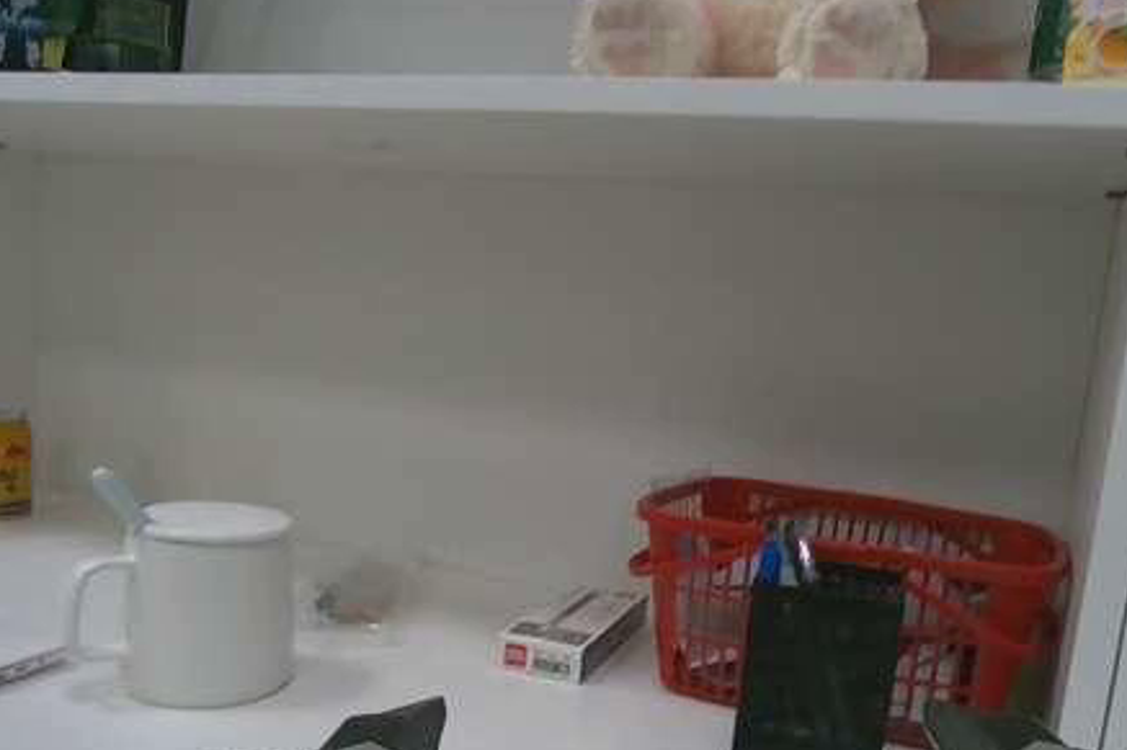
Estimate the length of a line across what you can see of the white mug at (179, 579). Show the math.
Physical size ≈ 10.9 cm
Opposite edges: (179, 503), (179, 704)
Size in the image = 704 - 503 = 201 px
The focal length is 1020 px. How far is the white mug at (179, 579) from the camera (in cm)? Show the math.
Distance = focal length * physical size / size in the image = 1020 * 10.9 / 201 = 55.3 cm
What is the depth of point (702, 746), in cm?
55.3
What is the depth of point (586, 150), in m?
0.631
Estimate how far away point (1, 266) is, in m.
0.958
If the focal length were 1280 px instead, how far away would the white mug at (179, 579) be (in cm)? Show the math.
Distance = focal length * physical size / size in the image = 1280 * 10.9 / 201 = 69.4 cm
